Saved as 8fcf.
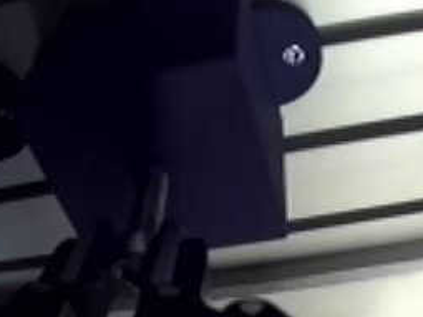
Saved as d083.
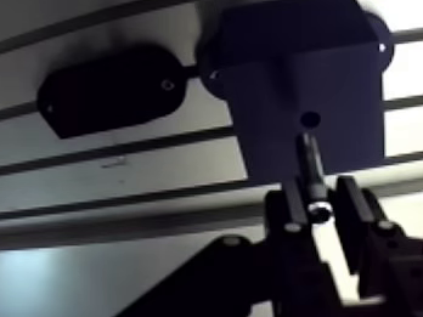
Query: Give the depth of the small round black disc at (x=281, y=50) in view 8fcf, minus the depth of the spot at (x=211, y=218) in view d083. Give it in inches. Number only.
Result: -5.0
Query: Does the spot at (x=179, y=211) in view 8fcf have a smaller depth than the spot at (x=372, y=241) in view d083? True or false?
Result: false
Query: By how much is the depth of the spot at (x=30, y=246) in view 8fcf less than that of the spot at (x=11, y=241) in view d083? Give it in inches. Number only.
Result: 2.7
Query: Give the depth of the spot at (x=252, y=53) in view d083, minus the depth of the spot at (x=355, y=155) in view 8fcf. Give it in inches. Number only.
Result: -2.9
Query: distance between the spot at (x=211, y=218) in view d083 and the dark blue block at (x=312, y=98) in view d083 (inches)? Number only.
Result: 7.0
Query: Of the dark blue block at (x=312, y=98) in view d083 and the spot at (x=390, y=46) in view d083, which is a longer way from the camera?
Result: spot at (x=390, y=46) in view d083
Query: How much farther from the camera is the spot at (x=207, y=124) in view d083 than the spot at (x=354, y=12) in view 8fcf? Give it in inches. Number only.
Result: 2.9
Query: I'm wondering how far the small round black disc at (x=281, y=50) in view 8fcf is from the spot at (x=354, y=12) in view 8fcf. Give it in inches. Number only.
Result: 1.3
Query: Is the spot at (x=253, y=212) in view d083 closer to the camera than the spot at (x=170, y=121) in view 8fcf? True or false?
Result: false
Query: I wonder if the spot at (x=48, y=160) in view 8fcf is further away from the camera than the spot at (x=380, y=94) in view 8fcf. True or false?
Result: false
